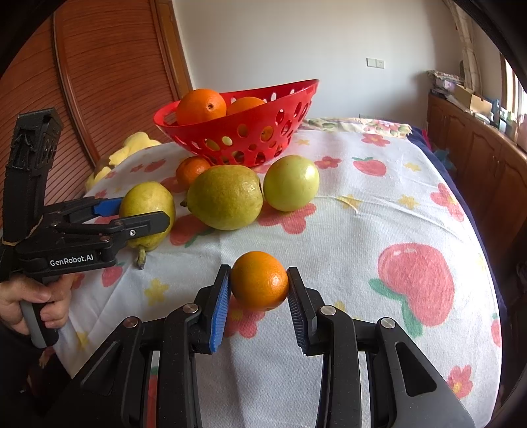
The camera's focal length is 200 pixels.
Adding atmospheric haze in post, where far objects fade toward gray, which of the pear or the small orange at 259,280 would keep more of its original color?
the small orange
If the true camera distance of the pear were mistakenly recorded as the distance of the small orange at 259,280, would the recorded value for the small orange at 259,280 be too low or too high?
too high
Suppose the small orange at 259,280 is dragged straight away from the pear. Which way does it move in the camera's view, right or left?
right
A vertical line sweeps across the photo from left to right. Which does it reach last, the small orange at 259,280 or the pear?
the small orange
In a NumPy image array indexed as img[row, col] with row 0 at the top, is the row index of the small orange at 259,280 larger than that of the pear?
yes
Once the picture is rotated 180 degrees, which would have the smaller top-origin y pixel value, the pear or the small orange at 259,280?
the small orange
